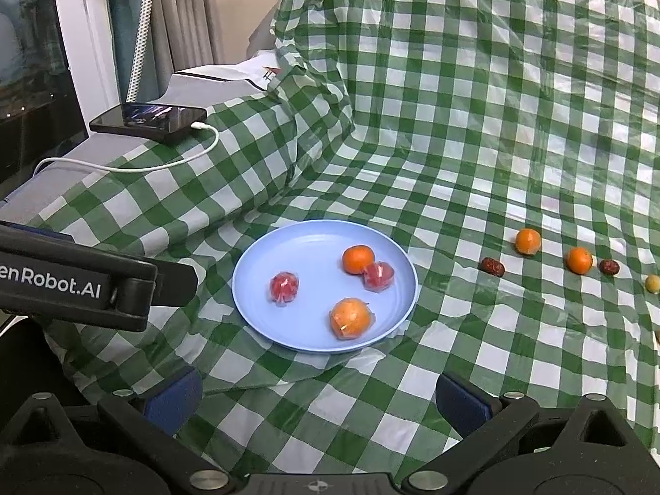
<question>The blue plate @ (307, 249): how wide in centimeters? Just the number.</question>
<answer>19.8</answer>
<question>Say which is nearer to the lens: the blue plate @ (307, 249) or the green checked cloth @ (448, 102).</question>
<answer>blue plate</answer>
<question>Estimate, in the real 3D scene, the distance from the green checked cloth @ (448, 102) to the blue plate @ (307, 249). Give it in centimeters. Just the number.</question>
<answer>38.4</answer>
